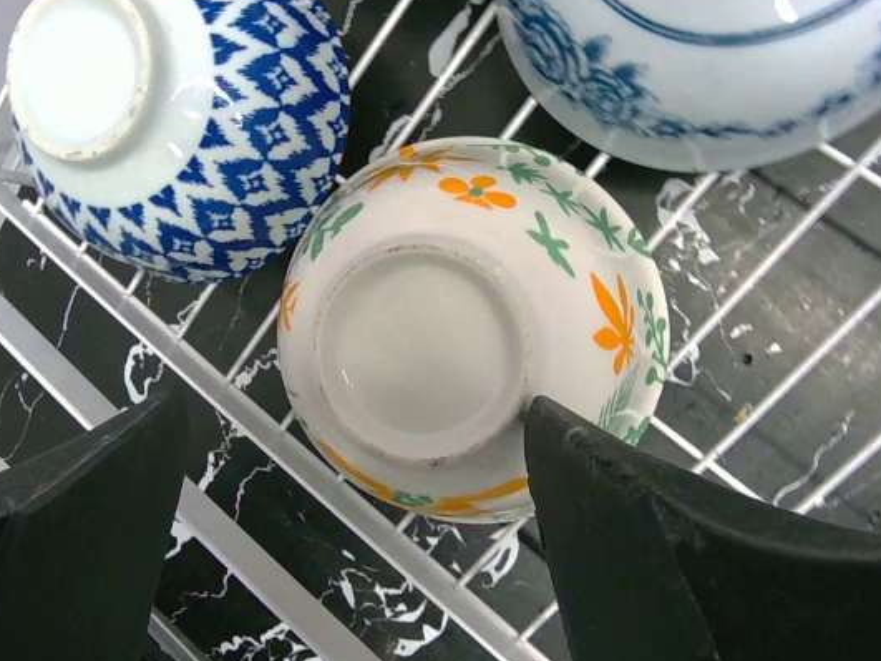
The side of the image the blue patterned bowl @ <180, 92> must move toward to reach the orange-floral bowl @ <470, 278> is the right.
The vertical direction in the picture that takes the orange-floral bowl @ <470, 278> to the blue patterned bowl @ <180, 92> is up.
